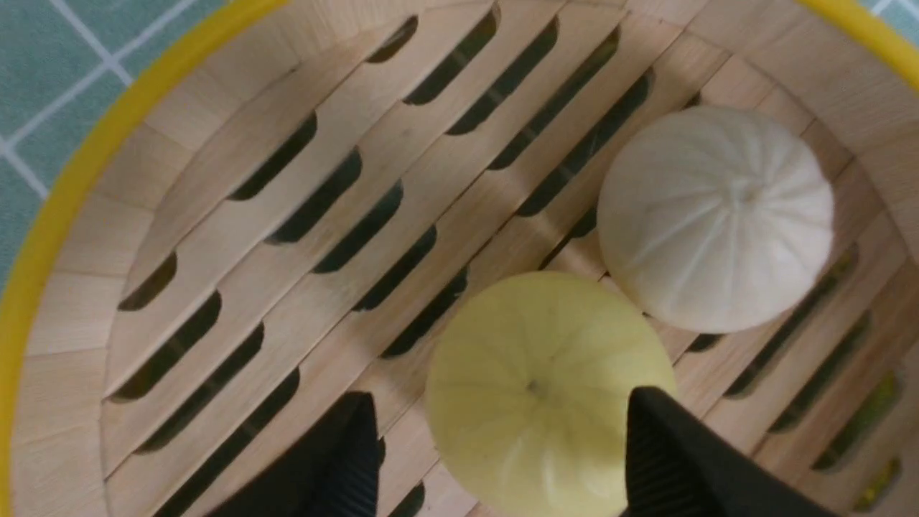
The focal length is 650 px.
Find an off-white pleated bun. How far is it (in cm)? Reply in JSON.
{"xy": [718, 215], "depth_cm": 13.7}
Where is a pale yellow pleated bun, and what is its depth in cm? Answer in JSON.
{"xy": [546, 388], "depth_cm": 13.3}
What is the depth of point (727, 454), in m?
0.090
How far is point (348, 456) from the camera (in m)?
0.097
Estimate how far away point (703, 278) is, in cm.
14.1
